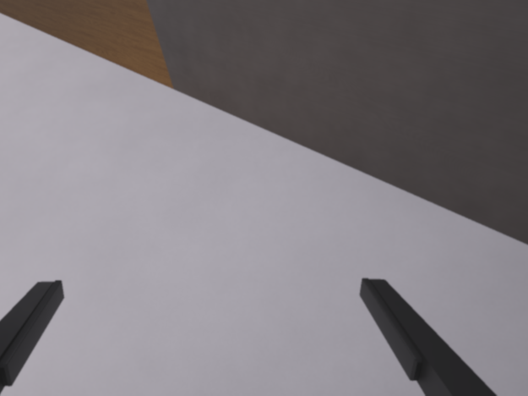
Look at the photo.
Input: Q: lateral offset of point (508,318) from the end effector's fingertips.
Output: right by 112 mm
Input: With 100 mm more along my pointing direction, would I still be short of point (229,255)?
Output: no
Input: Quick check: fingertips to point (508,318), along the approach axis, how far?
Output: around 31 mm
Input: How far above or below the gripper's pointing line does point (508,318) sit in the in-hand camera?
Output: down by 36 mm
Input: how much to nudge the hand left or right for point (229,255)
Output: right by 8 mm
